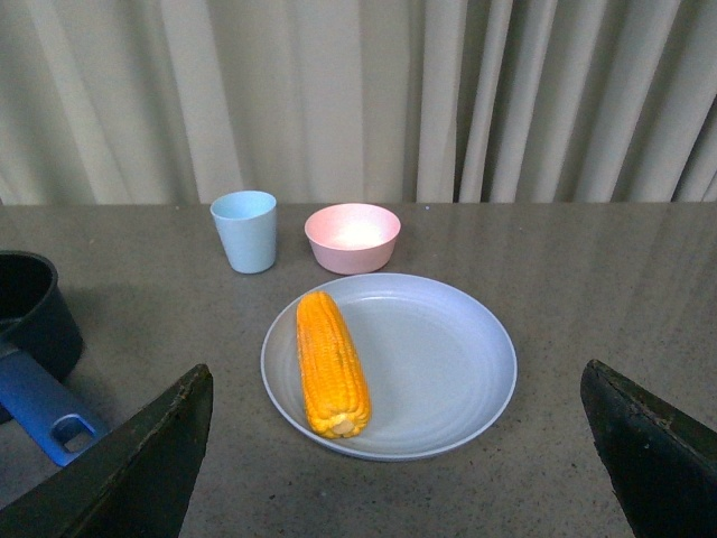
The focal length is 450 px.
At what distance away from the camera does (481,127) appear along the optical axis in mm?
639

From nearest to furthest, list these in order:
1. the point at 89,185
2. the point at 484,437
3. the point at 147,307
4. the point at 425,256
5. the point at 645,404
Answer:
the point at 645,404 → the point at 484,437 → the point at 147,307 → the point at 425,256 → the point at 89,185

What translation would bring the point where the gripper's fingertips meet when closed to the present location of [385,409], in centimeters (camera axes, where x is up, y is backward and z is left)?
(-9.0, -26.9, -1.5)

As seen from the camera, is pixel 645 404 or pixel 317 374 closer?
pixel 645 404

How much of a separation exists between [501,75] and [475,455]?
50.7 centimetres

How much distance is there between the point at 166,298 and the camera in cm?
51.0

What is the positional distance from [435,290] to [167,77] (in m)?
0.489

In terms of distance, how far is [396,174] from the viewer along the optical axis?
0.714 m

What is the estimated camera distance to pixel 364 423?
1.115 feet

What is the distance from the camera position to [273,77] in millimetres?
635

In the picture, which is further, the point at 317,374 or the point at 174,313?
the point at 174,313

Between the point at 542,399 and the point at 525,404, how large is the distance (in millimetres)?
17

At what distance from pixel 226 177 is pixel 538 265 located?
47.0 centimetres

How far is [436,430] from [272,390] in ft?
0.440

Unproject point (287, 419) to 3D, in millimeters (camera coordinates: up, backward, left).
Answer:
(-108, -332, 53)

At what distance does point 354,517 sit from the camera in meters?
0.300

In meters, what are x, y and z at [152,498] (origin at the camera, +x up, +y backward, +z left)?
(-0.038, -0.075, 0.035)

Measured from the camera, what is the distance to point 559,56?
0.599 metres

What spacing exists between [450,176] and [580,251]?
220mm

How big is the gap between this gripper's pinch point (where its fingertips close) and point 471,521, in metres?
0.253

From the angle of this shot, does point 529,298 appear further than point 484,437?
Yes

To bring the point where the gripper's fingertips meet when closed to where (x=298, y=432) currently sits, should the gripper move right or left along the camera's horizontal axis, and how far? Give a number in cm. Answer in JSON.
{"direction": "left", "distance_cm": 5.6}

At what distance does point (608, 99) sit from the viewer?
2.115 ft

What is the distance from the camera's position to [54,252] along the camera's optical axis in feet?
1.954

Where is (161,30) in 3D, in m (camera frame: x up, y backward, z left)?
(0.324, -0.588, 0.262)

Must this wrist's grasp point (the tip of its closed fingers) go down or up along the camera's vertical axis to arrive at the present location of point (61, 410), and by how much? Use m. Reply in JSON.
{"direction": "down", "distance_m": 0.059}

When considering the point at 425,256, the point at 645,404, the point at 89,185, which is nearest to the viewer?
the point at 645,404
